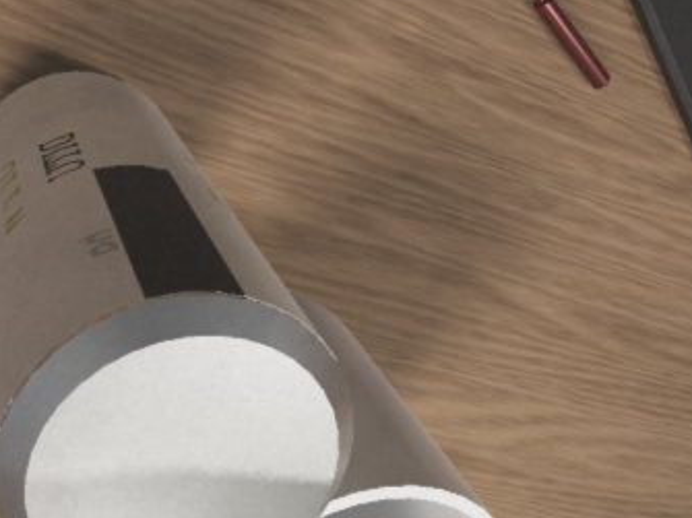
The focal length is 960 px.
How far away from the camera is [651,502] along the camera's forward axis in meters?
0.385

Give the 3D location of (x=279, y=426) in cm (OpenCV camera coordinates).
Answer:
(-0.9, 2.4, 13.6)

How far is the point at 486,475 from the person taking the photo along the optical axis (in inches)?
13.67

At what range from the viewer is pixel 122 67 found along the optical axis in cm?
24.1

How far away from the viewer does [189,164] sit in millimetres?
191

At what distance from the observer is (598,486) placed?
0.370 meters

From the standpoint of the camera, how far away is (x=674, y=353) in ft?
1.165

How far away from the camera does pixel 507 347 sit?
32.6 cm

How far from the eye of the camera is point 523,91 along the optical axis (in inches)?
11.31

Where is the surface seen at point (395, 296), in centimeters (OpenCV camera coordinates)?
(1.5, 1.2, 30.1)

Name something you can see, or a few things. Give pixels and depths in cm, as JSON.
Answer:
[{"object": "can", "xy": [139, 355], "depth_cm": 12.4}]
